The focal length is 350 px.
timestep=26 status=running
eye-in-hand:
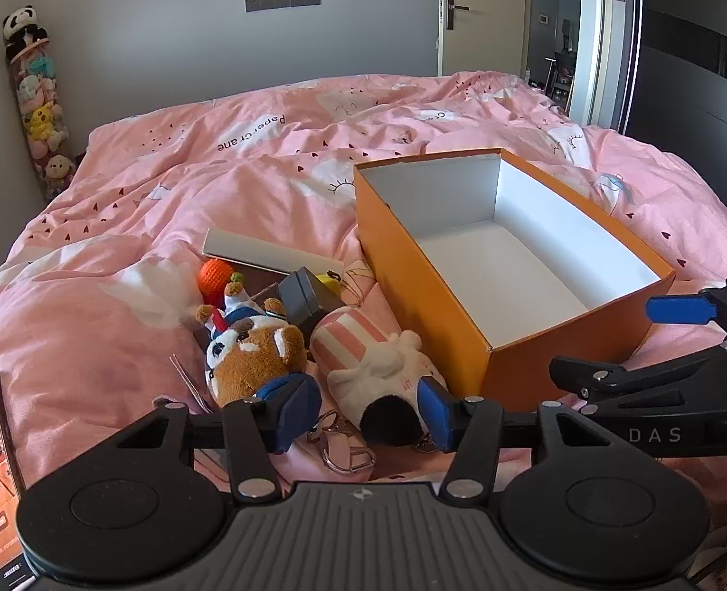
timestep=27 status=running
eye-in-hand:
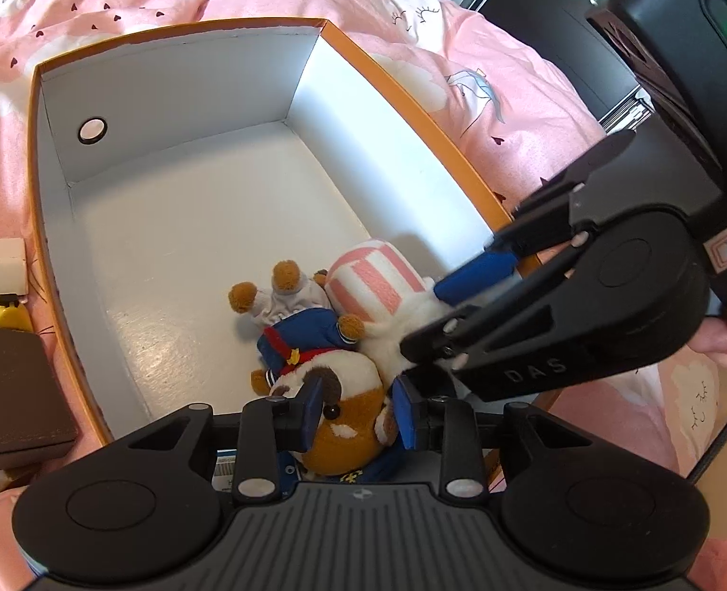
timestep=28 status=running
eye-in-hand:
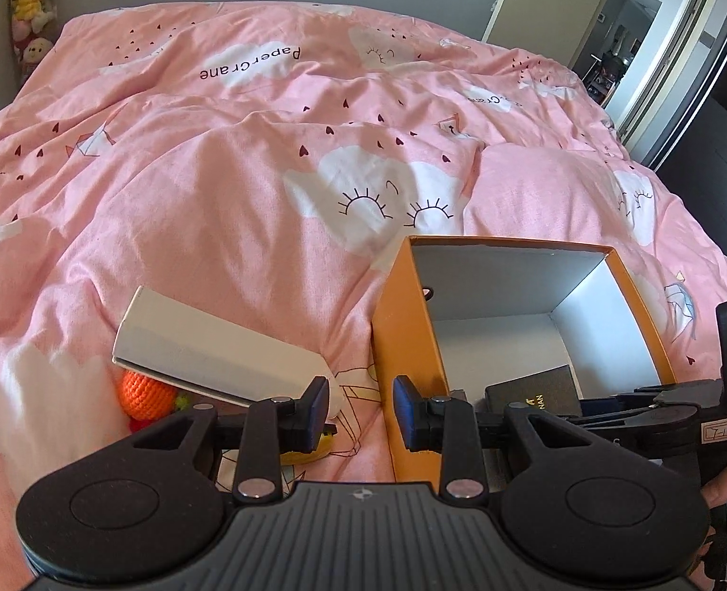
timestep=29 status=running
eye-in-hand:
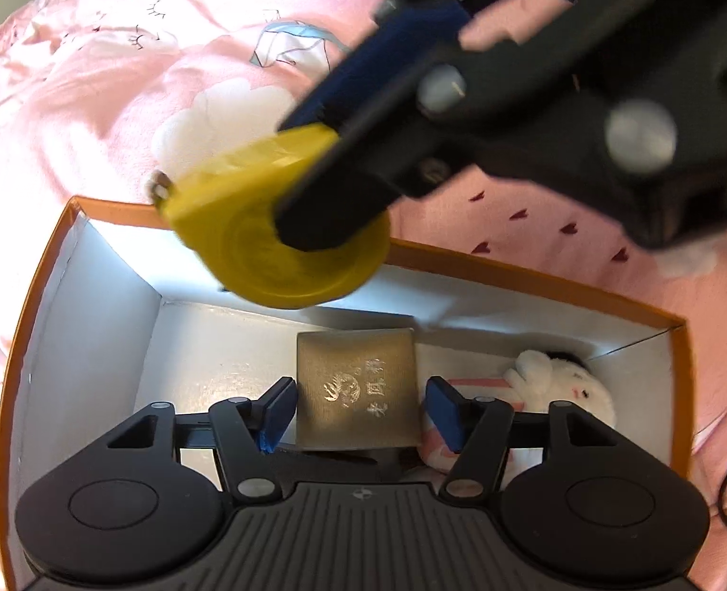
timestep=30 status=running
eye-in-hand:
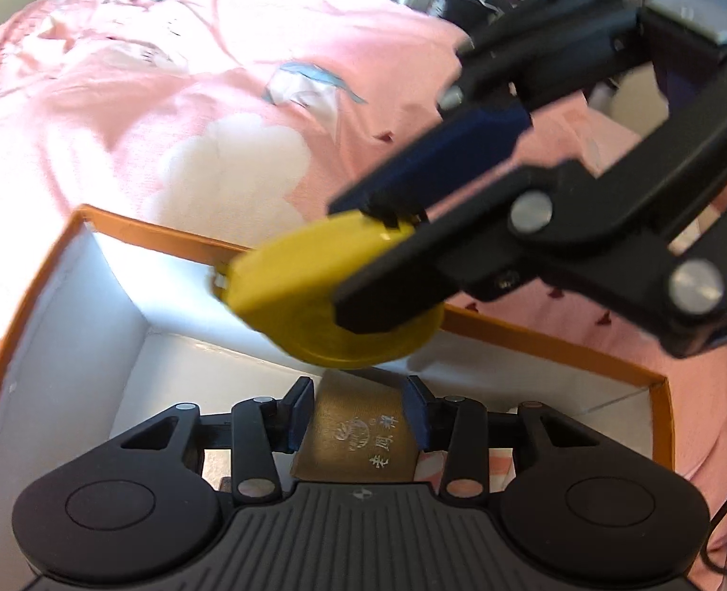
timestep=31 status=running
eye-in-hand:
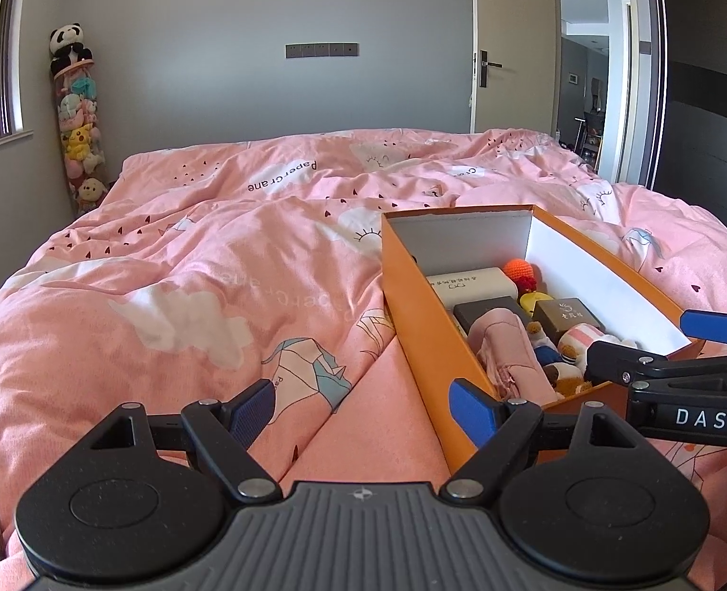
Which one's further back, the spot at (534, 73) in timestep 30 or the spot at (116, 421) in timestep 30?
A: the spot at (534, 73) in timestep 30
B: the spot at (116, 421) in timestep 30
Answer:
B
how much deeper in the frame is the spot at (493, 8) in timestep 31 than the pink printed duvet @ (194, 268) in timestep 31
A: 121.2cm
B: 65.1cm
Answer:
A
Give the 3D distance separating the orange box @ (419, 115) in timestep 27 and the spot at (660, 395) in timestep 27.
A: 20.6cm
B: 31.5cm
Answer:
B
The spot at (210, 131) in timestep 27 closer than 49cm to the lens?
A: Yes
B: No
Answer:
A
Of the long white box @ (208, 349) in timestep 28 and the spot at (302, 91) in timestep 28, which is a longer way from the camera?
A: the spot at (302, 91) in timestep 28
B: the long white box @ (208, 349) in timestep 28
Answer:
A
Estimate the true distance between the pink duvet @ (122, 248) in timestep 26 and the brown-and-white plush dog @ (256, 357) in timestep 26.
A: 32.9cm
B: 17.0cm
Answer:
A
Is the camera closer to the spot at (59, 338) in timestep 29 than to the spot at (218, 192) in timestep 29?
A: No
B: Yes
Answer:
A
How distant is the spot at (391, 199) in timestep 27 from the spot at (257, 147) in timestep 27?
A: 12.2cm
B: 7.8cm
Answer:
A
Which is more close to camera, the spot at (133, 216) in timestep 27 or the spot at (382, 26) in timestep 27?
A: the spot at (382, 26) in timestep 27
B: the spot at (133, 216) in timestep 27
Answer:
B
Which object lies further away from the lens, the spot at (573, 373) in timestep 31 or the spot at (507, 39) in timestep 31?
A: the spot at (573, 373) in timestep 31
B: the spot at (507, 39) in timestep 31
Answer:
B
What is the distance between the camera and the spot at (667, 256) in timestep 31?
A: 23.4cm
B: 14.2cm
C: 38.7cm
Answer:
C
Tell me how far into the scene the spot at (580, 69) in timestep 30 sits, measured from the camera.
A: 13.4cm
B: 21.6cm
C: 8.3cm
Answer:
C
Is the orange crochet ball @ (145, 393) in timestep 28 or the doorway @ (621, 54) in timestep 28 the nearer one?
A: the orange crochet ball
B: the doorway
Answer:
A
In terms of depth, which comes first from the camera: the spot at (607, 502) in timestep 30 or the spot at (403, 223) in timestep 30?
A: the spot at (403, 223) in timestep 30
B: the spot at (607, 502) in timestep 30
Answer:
B
